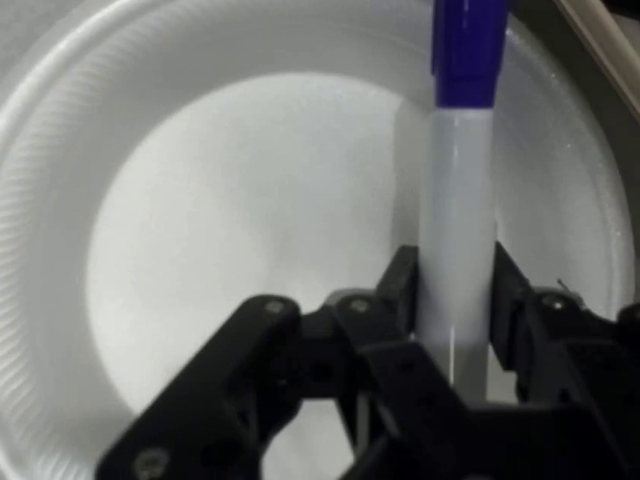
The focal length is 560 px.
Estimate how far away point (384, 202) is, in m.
0.206
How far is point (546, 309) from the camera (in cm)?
12.5
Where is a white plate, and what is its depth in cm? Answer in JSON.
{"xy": [193, 176], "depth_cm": 19.5}
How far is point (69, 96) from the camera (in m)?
0.170
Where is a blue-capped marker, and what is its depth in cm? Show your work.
Pixel: (459, 232)
Opposite edges: (421, 183), (494, 187)
Apparent size = √((494 − 421)² + (187 − 183)²) = 73 px
Real size ≈ 2.0 cm
Distance = focal length × real size / apparent size = 560 × 2.0 / 73 = 15.3 cm
